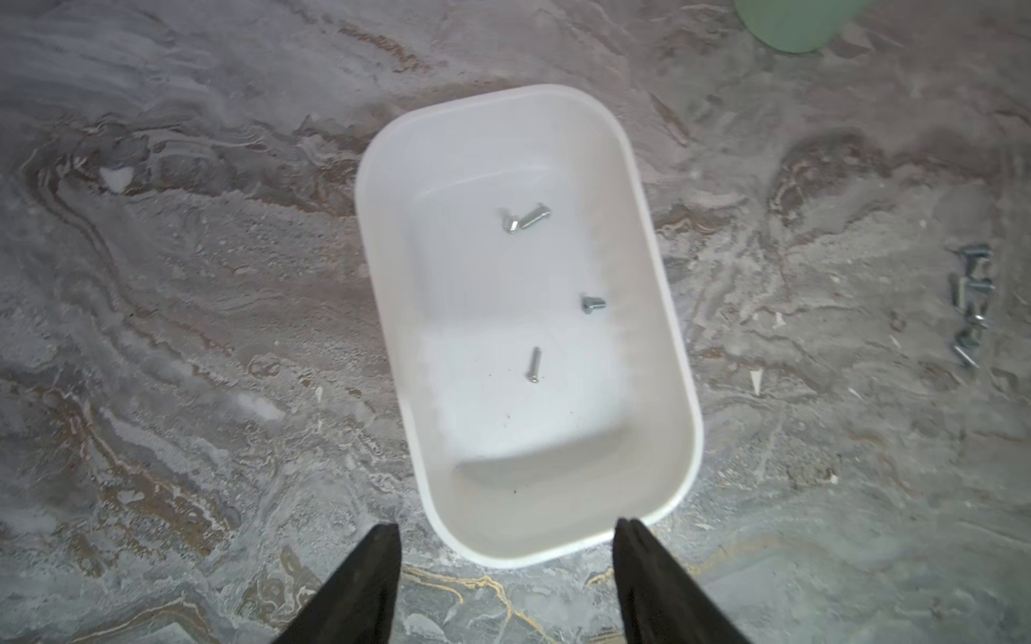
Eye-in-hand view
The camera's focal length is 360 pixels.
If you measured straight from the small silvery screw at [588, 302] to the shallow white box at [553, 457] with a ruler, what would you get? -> 0.105 m
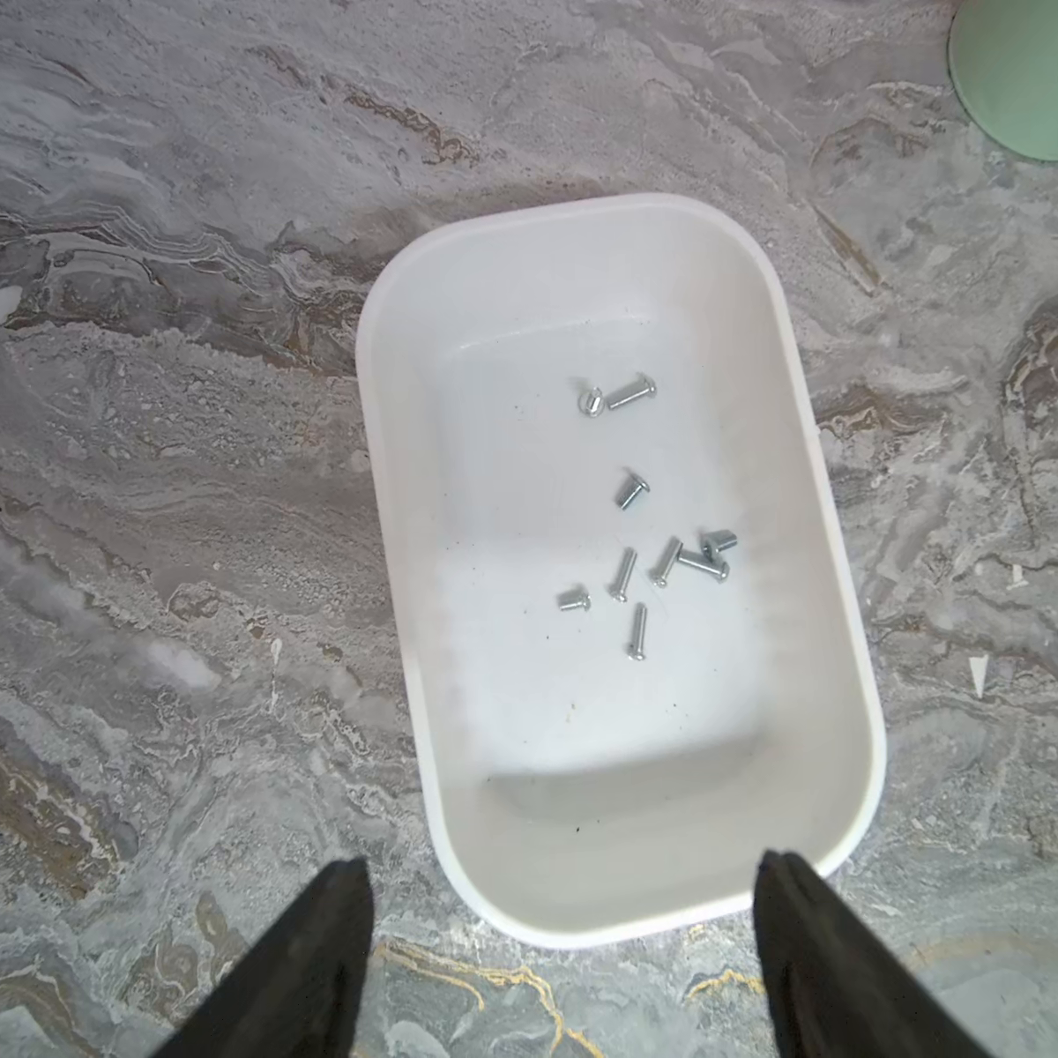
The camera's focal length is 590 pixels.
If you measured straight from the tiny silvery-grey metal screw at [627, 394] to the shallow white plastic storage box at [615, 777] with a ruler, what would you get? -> 0.162 m
